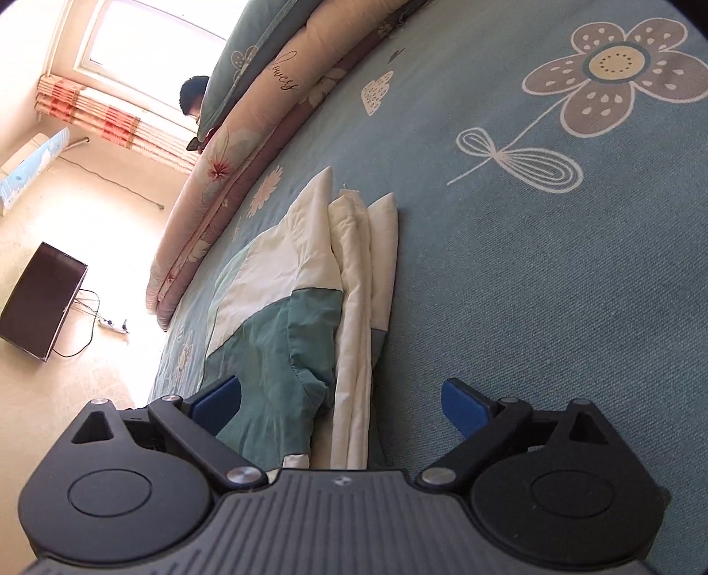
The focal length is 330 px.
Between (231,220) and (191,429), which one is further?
(231,220)

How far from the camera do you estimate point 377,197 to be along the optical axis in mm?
296

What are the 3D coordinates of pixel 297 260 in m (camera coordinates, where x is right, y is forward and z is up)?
(-0.037, 0.277, 0.038)

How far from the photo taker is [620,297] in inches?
4.01

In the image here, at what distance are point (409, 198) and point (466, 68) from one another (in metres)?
0.173

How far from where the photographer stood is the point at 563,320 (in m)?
0.124

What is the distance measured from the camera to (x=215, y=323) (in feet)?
1.072

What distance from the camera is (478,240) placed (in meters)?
0.182

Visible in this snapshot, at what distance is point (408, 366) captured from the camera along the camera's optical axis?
19.0 cm

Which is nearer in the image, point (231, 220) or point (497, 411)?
point (497, 411)

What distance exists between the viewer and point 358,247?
0.734 feet

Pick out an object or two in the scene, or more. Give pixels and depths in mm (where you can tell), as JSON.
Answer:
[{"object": "rolled pink quilt", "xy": [248, 146], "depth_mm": 775}, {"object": "blue flowered bedspread", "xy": [553, 266], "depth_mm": 136}, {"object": "garment", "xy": [301, 310], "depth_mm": 218}, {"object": "dark monitor", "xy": [44, 301]}]

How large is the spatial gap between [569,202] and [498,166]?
6.4 cm

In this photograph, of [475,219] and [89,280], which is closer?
[475,219]

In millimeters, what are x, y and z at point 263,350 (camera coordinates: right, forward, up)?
(-53, 218, -31)

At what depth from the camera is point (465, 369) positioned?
15.8cm

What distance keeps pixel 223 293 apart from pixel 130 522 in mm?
338

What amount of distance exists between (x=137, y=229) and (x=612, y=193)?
2724 mm
